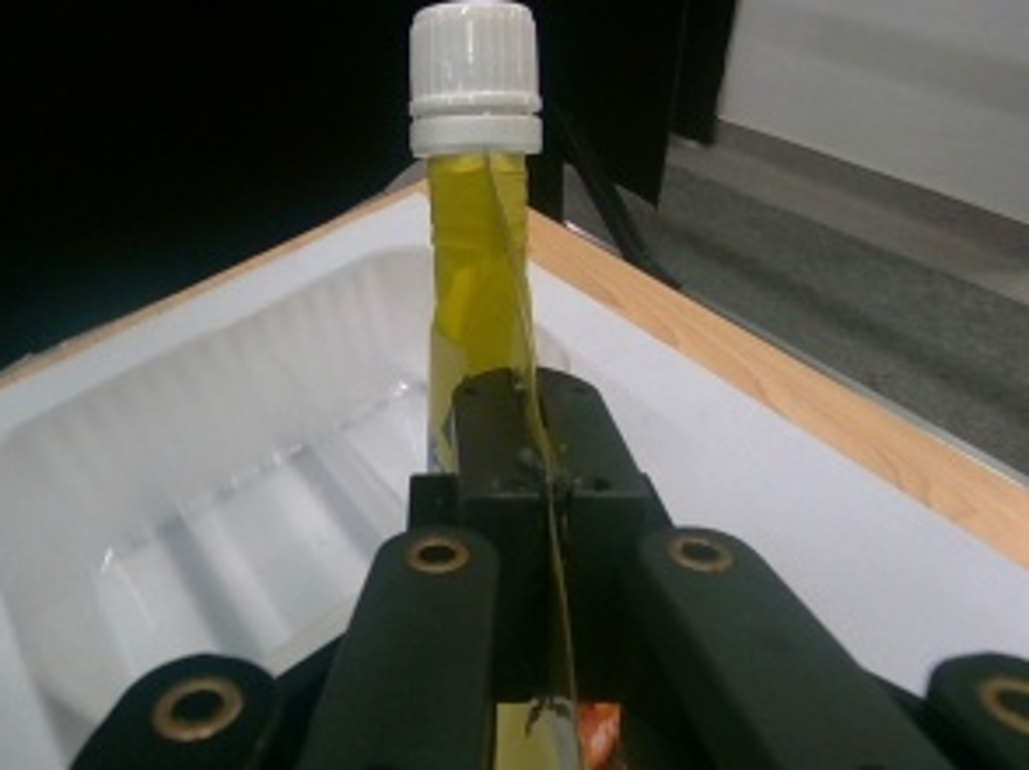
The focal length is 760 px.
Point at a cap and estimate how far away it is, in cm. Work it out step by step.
Pixel: (470, 78)
Edge pixels: (411, 78), (537, 78)
Span in the image = 537 - 411 = 126 px
Physical span ≈ 1.9 cm
Depth = focal length · physical span / span in the image = 760 · 1.9 / 126 = 11.5 cm
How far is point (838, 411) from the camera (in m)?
0.437
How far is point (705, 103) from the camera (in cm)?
185.3
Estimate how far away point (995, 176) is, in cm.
144.8
